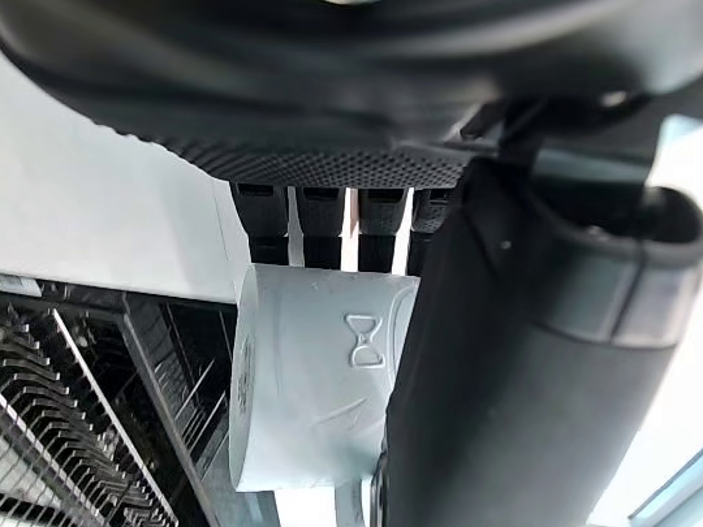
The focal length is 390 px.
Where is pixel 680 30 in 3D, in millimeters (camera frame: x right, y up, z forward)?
(33, 24, 40)

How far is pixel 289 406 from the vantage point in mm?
98

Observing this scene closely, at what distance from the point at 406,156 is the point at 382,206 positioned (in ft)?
0.15

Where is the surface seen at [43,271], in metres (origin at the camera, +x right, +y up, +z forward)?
(-0.231, -0.006, 0.296)

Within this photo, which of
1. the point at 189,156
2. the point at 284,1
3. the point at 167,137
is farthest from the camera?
the point at 189,156

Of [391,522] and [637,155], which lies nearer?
[637,155]

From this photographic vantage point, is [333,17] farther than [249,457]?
No

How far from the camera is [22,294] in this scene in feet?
1.09

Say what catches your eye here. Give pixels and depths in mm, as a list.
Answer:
- cup (315, 374): 102 mm

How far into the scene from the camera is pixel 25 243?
0.926 ft

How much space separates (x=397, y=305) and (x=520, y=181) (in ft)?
0.24

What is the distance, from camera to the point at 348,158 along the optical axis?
3.26 inches

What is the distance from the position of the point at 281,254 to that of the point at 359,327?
0.171 feet

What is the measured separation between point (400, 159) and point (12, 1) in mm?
59

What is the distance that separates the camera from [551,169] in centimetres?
4.4

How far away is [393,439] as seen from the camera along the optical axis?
0.06 m

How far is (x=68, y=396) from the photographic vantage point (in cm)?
44.0

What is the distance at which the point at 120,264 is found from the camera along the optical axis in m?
0.27
